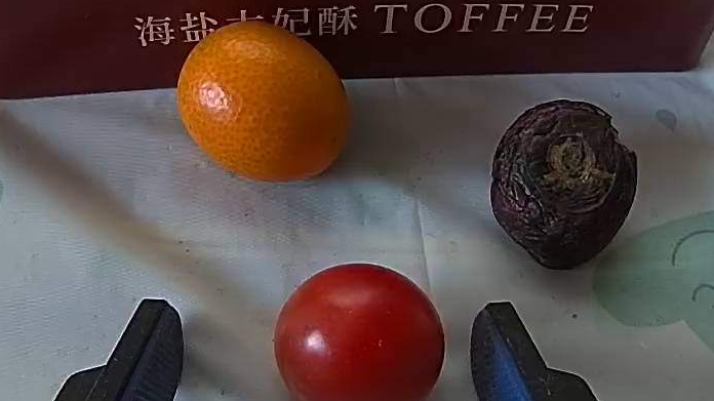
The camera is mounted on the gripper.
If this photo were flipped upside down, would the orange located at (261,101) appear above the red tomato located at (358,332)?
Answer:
no
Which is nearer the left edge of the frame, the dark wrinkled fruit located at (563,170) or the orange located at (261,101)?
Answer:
the orange
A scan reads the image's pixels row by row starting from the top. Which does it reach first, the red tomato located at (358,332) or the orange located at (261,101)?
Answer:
the orange
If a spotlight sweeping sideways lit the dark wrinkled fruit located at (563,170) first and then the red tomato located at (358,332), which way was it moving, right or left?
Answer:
left
